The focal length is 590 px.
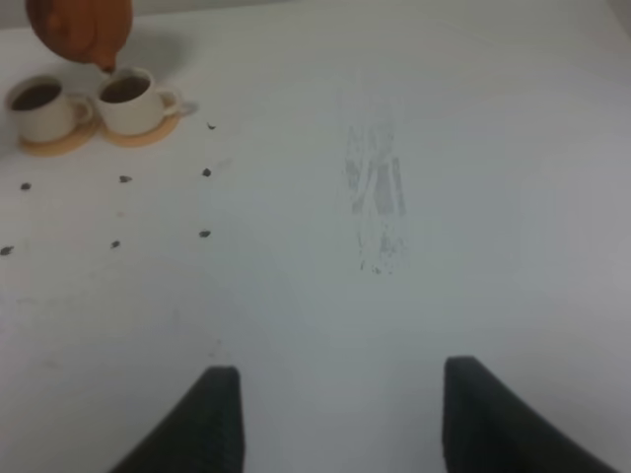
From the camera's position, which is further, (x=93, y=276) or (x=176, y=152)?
(x=176, y=152)

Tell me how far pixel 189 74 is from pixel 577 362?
0.457m

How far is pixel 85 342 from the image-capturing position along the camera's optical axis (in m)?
0.416

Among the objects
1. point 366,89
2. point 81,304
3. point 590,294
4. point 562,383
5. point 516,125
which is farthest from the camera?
point 366,89

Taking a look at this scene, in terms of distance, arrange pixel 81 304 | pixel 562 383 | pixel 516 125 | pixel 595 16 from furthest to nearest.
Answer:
pixel 595 16, pixel 516 125, pixel 81 304, pixel 562 383

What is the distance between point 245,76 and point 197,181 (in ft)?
0.507

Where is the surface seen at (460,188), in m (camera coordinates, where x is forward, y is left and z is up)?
(0.481, -0.119, 0.042)

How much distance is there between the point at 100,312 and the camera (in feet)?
1.415

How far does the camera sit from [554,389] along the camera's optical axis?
0.365 meters

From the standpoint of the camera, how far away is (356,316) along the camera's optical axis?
1.343 feet

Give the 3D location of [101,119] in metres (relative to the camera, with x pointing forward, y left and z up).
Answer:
(0.565, 0.200, 0.114)

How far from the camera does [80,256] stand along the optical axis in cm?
46.9

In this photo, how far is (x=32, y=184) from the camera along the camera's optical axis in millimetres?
530

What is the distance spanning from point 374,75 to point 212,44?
18.9 cm

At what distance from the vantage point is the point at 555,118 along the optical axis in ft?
1.726

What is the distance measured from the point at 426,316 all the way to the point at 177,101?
31.8 centimetres

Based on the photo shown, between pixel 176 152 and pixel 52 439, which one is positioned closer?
pixel 52 439

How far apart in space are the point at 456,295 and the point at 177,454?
35.1 cm

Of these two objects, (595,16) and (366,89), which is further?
(595,16)

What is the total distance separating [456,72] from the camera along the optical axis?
583 millimetres

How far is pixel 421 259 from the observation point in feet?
1.433

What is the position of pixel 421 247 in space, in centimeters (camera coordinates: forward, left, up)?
(44.4, -8.1, -0.5)

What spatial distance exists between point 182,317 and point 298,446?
12.7 centimetres
